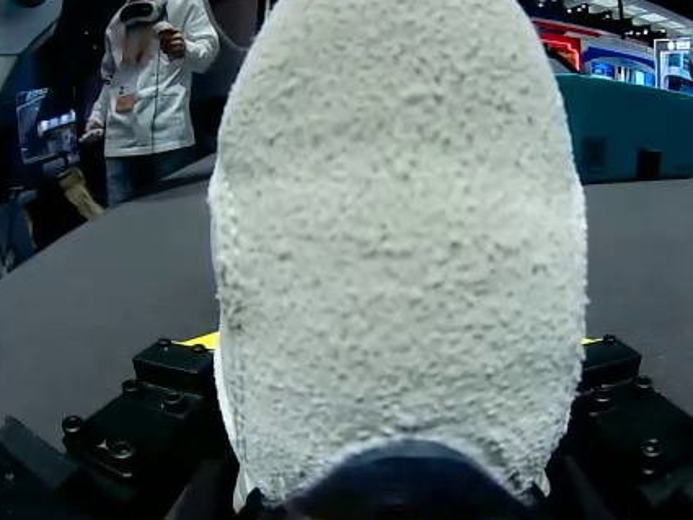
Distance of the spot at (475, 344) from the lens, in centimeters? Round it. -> 4 cm
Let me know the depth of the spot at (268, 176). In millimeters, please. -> 49 mm
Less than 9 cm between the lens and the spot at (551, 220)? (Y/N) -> Y
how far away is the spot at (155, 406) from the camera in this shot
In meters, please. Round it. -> 0.06 m
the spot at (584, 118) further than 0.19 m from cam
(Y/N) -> Y
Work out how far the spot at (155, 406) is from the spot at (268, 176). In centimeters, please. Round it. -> 6 cm
